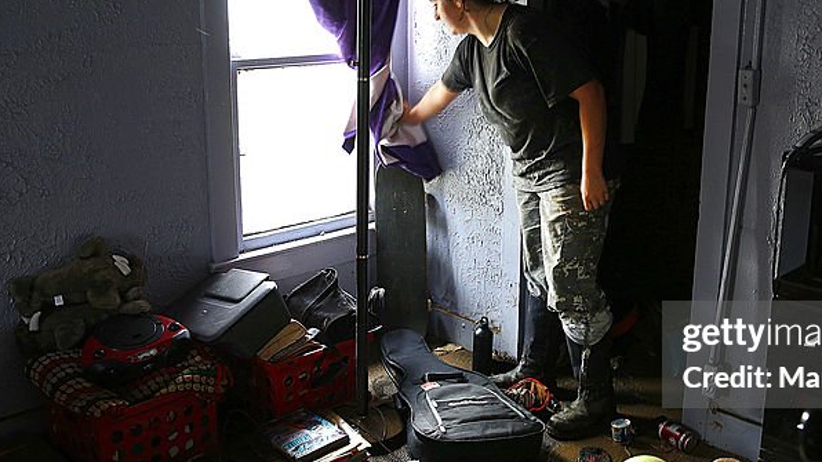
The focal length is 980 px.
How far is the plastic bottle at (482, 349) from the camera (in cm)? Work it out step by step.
Edge pixels: (483, 316), (482, 374)
True size ≈ 24.0 cm
Size in pixels = √((483 − 482)² + (374 − 316)²) = 58 px
Distance = focal length × true size / size in pixels = 980 × 24.0 / 58 = 405.5 cm
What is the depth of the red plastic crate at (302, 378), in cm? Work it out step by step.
Edge pixels: (252, 392), (355, 371)
True size ≈ 37.9 cm
Size in pixels = √((355 − 252)² + (392 − 371)²) = 105 px
Distance = focal length × true size / size in pixels = 980 × 37.9 / 105 = 353.7 cm
